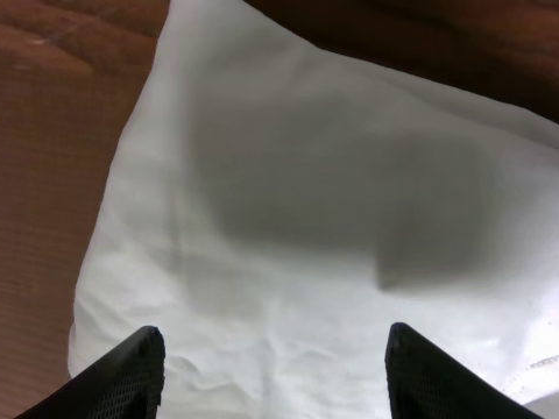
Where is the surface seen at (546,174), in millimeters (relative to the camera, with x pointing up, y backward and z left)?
(13, -135, -94)

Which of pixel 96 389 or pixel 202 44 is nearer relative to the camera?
pixel 96 389

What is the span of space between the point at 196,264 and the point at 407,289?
8.1cm

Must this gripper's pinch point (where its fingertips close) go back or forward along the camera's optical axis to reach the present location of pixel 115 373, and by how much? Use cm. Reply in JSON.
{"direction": "back", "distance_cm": 2.7}

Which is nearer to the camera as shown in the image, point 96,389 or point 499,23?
point 96,389

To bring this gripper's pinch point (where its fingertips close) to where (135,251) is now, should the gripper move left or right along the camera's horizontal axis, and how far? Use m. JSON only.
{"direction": "left", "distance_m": 0.053}

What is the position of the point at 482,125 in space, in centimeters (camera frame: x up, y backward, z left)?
(3.0, -13.5, -7.2)

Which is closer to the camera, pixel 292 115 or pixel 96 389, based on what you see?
pixel 96 389

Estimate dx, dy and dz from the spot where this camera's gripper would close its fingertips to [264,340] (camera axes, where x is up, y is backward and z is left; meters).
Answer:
(-0.019, -0.057, 0.002)

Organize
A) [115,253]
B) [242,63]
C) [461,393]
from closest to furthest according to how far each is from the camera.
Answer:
[461,393] → [242,63] → [115,253]

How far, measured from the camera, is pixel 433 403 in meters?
0.070

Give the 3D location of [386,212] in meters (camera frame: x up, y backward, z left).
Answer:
(-0.001, -0.139, -0.039)

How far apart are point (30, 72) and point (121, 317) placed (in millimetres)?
107

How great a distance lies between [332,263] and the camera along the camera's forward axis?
0.143 m

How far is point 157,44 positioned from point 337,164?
81 millimetres

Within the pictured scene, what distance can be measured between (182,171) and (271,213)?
0.037 metres

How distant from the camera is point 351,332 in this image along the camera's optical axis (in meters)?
0.149

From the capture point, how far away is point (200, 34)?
13.2cm

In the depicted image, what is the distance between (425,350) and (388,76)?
0.314ft

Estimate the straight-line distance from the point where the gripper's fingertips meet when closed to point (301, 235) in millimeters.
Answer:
53

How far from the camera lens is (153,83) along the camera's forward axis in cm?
14.1

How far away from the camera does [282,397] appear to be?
0.525 feet

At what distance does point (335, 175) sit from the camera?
0.450 ft

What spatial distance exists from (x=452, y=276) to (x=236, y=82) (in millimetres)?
104

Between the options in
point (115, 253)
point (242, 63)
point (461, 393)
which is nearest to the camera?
point (461, 393)

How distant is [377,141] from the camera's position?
134mm

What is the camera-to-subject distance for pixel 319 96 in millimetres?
132
